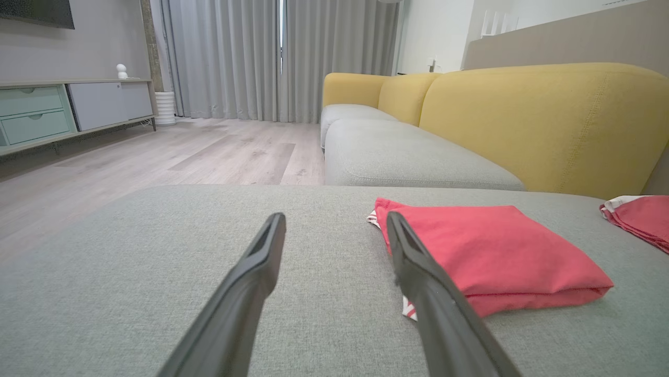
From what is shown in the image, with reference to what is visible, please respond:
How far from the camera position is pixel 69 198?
1.175 metres

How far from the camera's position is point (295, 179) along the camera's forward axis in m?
1.555

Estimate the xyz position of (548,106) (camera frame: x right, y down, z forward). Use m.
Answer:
(0.621, -0.272, 0.718)

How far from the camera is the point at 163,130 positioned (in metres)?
2.691

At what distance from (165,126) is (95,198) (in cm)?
193.9

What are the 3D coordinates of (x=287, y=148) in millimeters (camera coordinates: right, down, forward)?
(-418, -452, 2260)

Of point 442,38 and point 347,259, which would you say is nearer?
point 347,259

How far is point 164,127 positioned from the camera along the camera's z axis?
9.174ft

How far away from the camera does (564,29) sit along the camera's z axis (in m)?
0.973

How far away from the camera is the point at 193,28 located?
3.158m

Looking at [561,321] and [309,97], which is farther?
[309,97]

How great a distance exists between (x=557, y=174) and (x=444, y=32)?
181.5 centimetres

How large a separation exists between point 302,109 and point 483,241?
367.3cm

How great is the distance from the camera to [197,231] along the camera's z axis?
1.029 feet

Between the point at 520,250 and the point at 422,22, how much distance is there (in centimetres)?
289.2

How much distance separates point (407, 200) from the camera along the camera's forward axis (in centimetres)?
43.0
